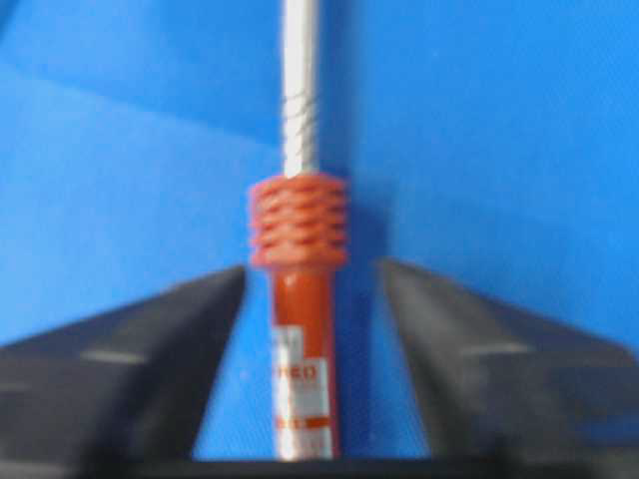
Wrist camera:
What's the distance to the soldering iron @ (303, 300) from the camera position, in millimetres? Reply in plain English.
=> From the viewpoint of this photo, the soldering iron @ (303, 300) is 159 millimetres away.
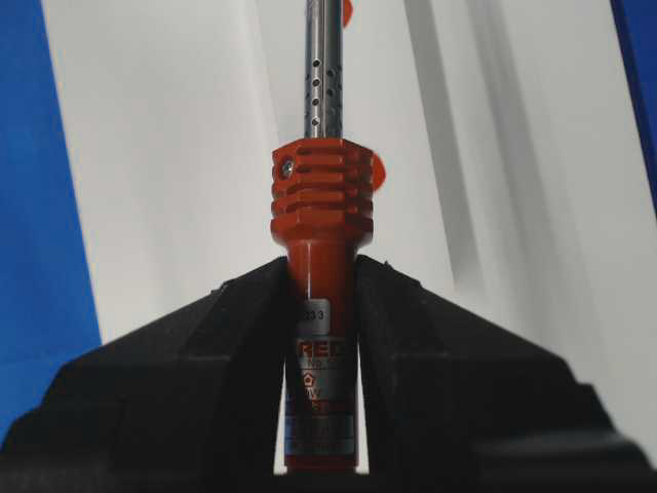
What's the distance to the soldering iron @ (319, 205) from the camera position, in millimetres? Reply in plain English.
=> From the viewpoint of this photo, the soldering iron @ (319, 205) is 149 millimetres away.
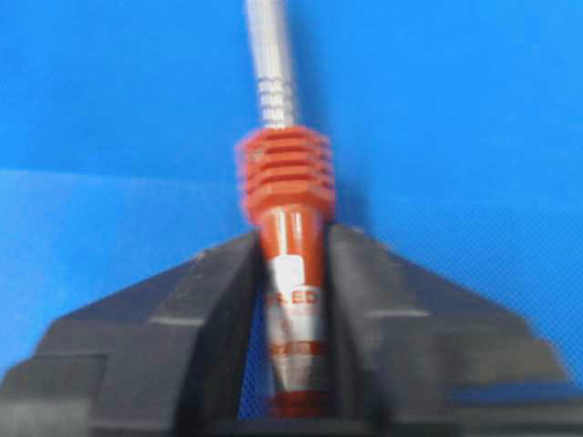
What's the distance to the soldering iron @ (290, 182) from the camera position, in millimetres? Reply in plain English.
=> From the viewpoint of this photo, the soldering iron @ (290, 182) is 147 millimetres away.
